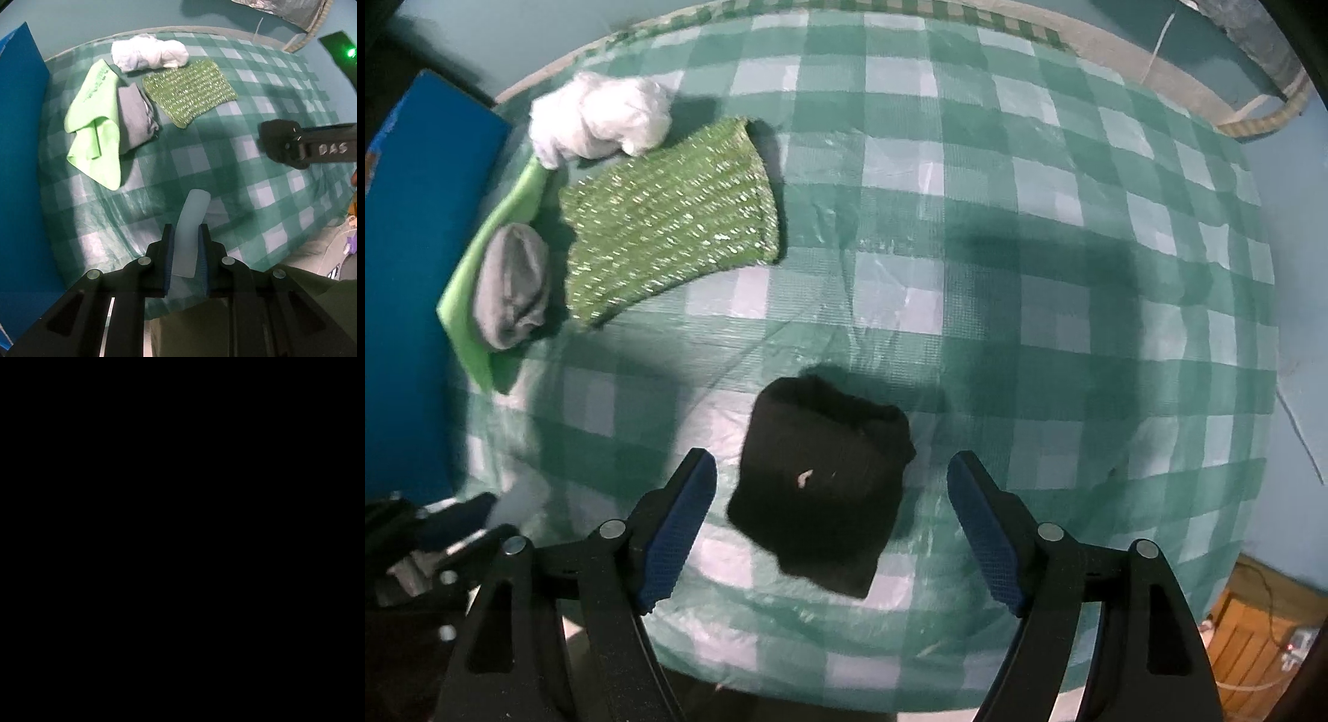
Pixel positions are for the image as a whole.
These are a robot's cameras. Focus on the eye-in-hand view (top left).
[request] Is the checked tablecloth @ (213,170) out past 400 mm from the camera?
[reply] No.
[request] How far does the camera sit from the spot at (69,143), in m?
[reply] 0.155
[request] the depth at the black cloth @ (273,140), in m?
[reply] 0.153
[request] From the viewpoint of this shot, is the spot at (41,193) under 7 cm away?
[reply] No.
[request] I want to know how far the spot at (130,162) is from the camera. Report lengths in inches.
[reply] 6.4
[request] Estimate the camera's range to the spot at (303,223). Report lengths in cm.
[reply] 18.7
